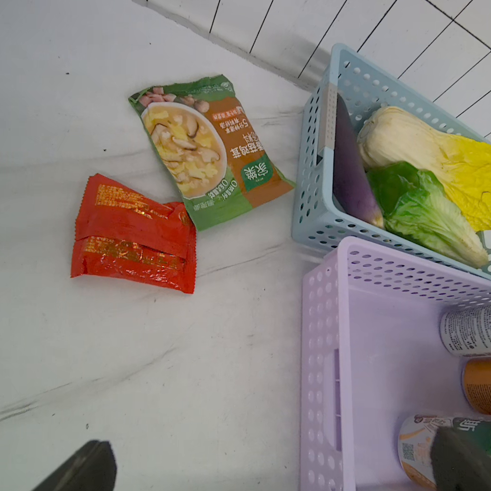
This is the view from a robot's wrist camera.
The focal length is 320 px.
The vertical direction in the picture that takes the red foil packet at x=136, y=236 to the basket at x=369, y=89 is up.
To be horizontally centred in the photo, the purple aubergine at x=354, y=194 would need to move left.
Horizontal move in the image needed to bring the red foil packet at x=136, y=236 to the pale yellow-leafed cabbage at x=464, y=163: right.
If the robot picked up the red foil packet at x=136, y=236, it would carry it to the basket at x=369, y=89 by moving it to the right in the frame.
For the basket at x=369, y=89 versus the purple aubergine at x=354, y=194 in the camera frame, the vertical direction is up.
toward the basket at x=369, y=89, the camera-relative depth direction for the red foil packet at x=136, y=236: farther
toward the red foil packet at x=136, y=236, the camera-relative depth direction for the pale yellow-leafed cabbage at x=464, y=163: closer
